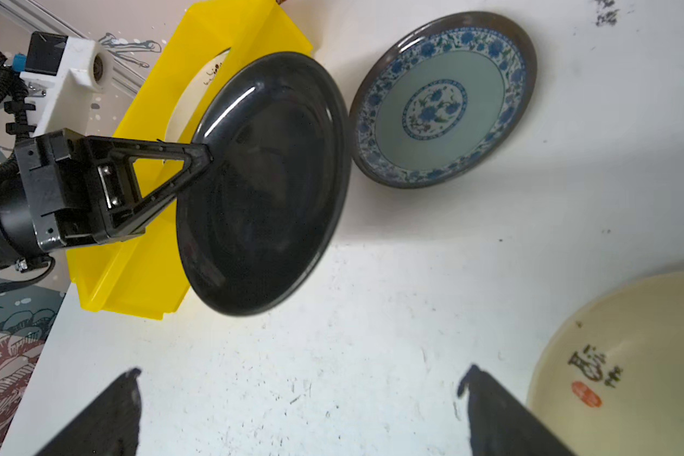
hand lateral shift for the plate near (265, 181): 2.7 centimeters to the left
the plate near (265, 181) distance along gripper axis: 15.0 centimeters
